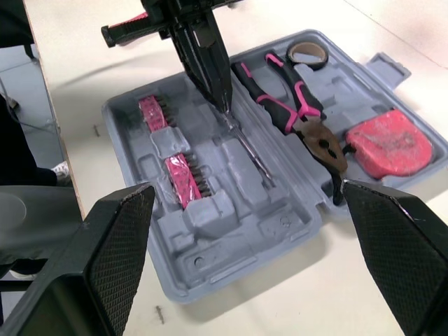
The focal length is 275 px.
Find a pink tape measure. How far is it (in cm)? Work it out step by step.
Location: (388, 143)
Edges: (360, 163), (420, 130)
Size in pixels = sqrt((420 - 360)^2 + (163 - 130)^2) = 68 px
Physical size ≈ 5.8 cm
Depth = focal length * physical size / size in pixels = 275 * 5.8 / 68 = 23.5 cm
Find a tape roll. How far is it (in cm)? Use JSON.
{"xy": [307, 52], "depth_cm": 29.6}
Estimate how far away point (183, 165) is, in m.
0.226
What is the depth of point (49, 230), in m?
0.345
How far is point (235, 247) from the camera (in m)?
0.197
